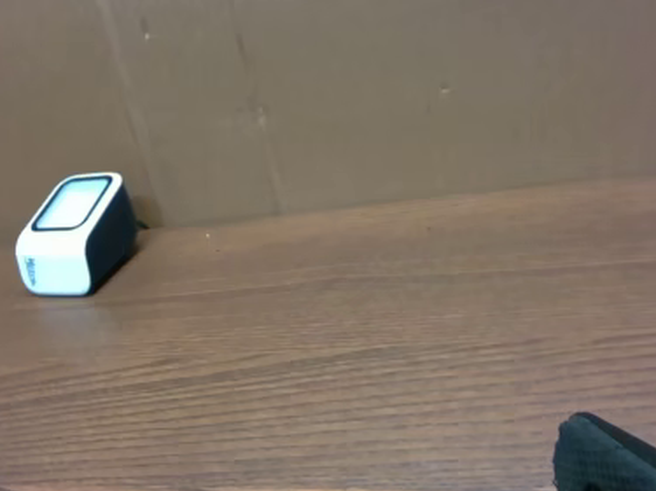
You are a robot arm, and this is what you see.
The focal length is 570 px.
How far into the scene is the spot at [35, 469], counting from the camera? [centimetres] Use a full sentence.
The spot at [35, 469] sits 35.6 centimetres from the camera.
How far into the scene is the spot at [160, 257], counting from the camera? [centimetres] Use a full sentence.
The spot at [160, 257] sits 60.9 centimetres from the camera.
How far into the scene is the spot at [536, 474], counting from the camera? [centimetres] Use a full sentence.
The spot at [536, 474] sits 30.1 centimetres from the camera.
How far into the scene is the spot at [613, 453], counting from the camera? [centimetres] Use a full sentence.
The spot at [613, 453] sits 8.3 centimetres from the camera.
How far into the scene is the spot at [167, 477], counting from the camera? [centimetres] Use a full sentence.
The spot at [167, 477] sits 33.4 centimetres from the camera.
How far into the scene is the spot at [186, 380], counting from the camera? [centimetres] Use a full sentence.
The spot at [186, 380] sits 41.2 centimetres from the camera.
